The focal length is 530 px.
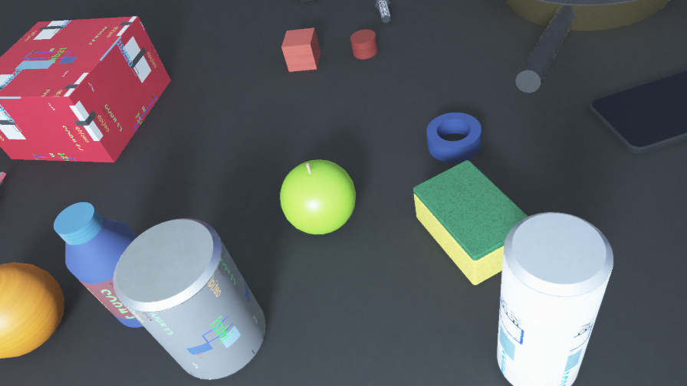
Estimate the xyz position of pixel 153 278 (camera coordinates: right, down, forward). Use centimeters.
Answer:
(-12.1, 5.4, 33.9)

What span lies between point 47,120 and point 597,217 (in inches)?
21.89

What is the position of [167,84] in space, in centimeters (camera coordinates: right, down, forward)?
(-23.0, -14.2, 69.6)

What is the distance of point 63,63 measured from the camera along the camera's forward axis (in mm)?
589

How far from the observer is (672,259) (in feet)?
1.321

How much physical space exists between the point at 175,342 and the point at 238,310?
1.81 inches

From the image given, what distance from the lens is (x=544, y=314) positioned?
27.5cm

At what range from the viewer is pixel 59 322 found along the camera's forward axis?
0.449m

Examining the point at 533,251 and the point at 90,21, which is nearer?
the point at 533,251

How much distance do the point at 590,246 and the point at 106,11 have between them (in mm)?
869

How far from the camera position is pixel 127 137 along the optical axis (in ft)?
2.054

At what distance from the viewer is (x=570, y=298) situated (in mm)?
260

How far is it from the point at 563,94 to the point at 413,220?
21.9cm

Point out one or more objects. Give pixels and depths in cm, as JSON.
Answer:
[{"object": "cylinder", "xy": [363, 44], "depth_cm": 64.0}, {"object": "can", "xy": [191, 297], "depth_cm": 32.9}, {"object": "box", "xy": [77, 89], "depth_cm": 55.0}]

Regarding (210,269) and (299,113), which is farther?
(299,113)

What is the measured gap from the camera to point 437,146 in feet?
1.656

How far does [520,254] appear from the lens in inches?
10.79
